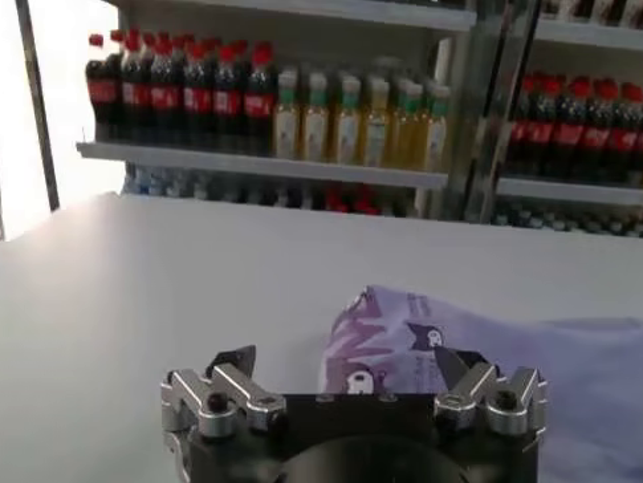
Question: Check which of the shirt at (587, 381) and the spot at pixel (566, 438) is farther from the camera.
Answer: the shirt at (587, 381)

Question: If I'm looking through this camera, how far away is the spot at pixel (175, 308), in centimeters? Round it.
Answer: 35 centimeters

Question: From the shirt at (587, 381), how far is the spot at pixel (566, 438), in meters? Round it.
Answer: 0.06 meters

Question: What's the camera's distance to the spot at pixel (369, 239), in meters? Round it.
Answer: 0.50 meters

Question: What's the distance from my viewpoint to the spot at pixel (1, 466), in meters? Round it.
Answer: 0.21 meters

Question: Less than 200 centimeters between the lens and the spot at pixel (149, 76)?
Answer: yes

